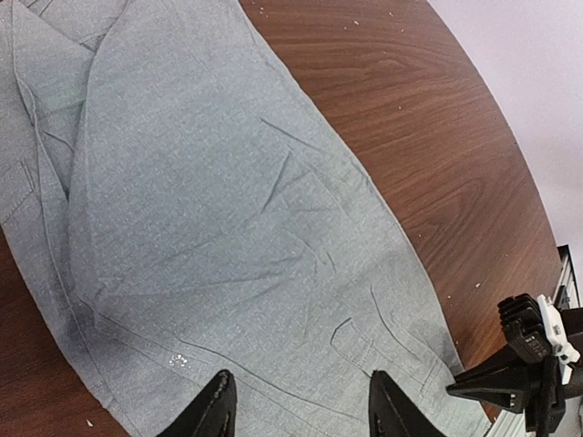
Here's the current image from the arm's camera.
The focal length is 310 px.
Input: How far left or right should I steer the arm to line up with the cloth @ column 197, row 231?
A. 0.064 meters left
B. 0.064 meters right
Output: A
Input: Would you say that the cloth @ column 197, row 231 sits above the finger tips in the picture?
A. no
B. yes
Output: B
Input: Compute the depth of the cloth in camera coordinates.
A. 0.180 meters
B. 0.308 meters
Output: A
